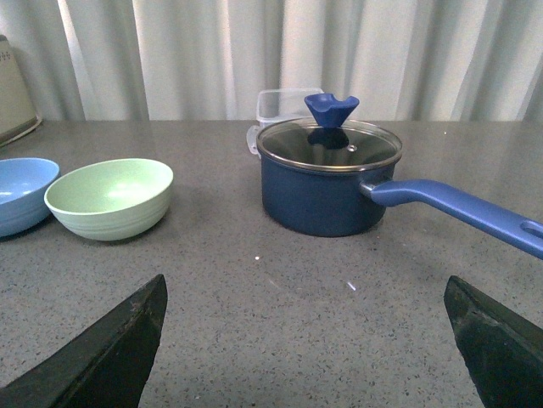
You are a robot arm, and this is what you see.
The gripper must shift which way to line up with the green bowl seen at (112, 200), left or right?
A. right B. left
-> B.
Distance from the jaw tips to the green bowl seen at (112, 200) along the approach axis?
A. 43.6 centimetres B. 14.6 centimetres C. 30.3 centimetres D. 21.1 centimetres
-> C.
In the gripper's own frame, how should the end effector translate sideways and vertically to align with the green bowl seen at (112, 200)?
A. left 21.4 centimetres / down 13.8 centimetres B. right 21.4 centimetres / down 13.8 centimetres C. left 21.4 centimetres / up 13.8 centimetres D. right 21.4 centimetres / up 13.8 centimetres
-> A.
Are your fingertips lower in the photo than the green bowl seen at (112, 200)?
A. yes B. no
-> A.
